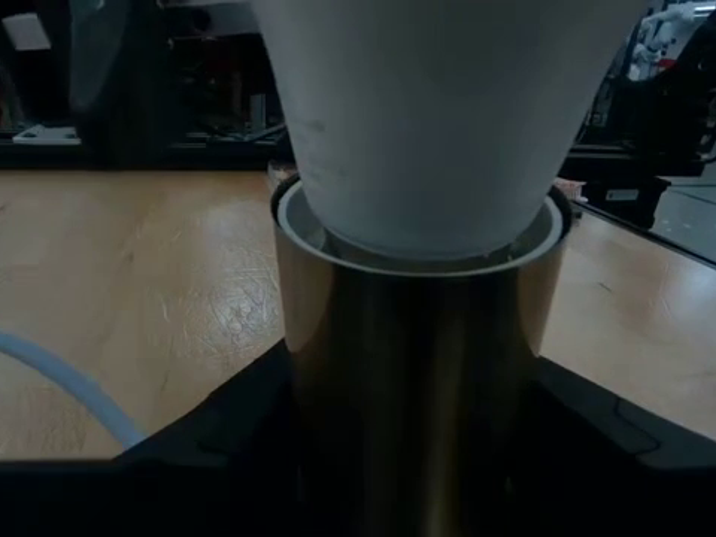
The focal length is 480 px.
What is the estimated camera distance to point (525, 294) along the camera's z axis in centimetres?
6.2

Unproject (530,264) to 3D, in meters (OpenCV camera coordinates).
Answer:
(0.021, 0.000, 0.060)

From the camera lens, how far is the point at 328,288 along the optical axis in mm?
61

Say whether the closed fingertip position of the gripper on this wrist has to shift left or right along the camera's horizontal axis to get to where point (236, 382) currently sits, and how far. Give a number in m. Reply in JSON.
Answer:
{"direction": "left", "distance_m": 0.029}

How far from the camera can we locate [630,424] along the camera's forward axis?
2.58 inches

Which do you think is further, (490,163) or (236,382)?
(236,382)

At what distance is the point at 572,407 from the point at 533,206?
3.1 centimetres

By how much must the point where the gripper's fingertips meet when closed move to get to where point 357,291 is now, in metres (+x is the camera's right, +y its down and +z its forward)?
(-0.009, -0.017, -0.050)

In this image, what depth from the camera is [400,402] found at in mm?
67

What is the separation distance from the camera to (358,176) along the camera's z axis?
5.7 cm

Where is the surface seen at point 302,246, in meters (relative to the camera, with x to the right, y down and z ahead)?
(-0.007, -0.003, 0.061)

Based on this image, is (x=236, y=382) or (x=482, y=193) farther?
(x=236, y=382)

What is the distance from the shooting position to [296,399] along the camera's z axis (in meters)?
0.079

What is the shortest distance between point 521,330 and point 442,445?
0.021m

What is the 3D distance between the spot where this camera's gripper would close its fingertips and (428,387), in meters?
0.044

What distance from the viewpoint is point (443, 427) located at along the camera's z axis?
6.9 cm

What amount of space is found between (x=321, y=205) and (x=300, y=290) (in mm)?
12

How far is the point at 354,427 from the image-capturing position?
0.232ft

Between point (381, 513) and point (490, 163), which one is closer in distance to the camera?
point (490, 163)

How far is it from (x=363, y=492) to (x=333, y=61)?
0.062 m

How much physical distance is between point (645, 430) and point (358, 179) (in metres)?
0.050

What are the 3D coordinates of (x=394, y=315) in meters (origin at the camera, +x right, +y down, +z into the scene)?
(0.005, 0.006, 0.060)

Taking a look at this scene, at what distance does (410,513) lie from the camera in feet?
0.248
